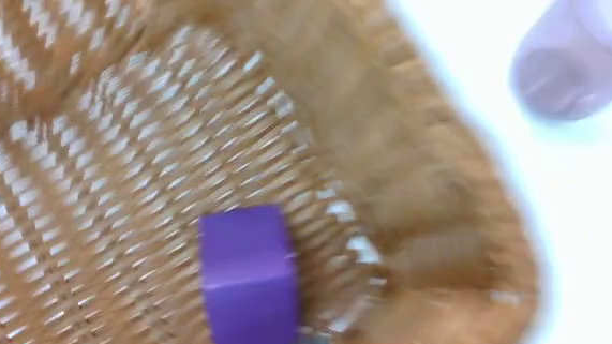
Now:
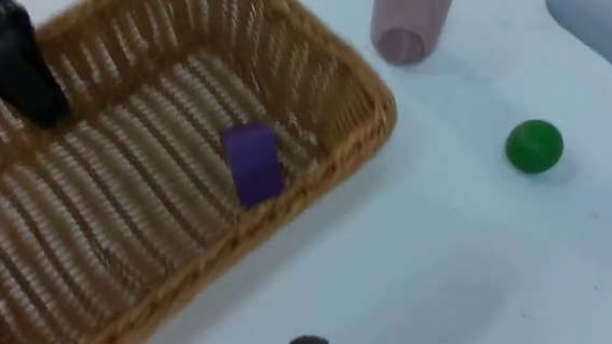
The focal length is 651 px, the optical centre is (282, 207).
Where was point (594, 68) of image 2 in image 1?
out of view
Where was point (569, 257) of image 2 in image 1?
out of view
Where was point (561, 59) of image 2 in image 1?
out of view
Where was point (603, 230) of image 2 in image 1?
out of view
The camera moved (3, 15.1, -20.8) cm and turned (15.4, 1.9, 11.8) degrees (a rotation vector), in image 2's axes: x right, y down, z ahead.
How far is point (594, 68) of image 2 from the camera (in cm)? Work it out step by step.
In image 1: out of view, so can't triangulate
Estimated depth ≈ 62.0 cm
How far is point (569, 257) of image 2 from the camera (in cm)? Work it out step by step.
In image 1: out of view, so can't triangulate
Estimated depth ≈ 52.0 cm
